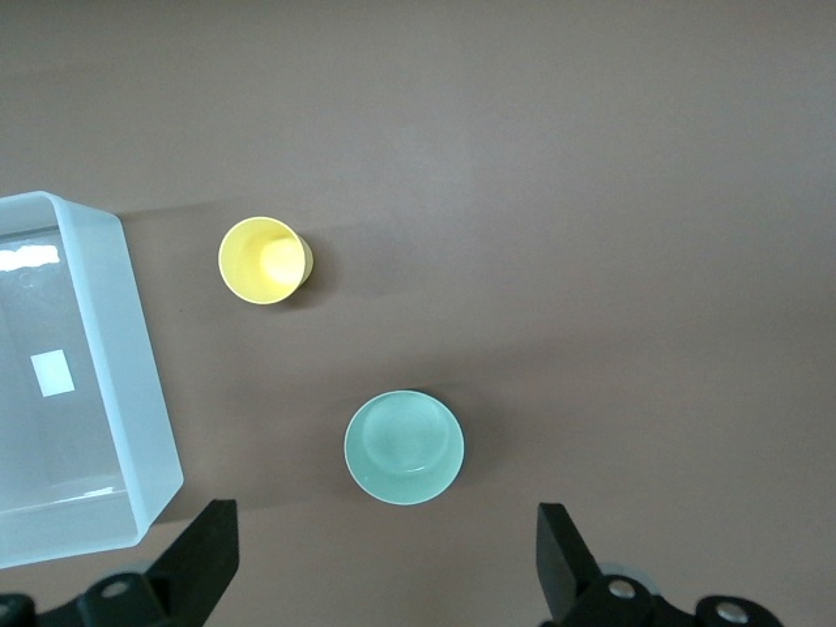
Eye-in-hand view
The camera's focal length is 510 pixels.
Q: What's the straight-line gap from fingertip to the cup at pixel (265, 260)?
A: I estimate 16.0 inches.
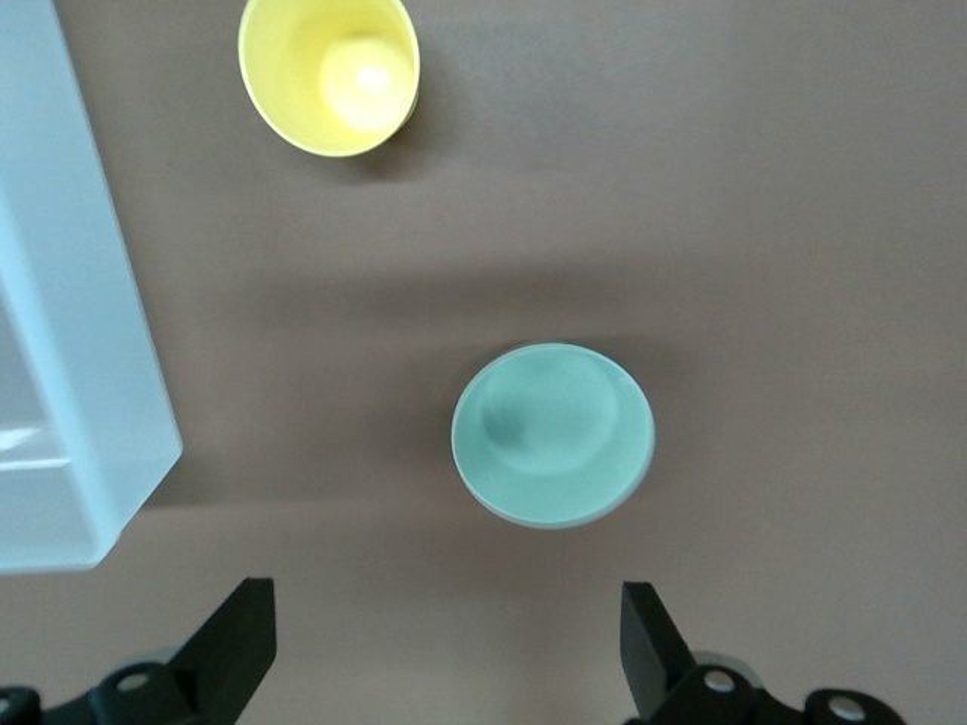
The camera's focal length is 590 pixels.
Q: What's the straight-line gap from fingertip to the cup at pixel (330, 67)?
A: I estimate 10.9 inches.
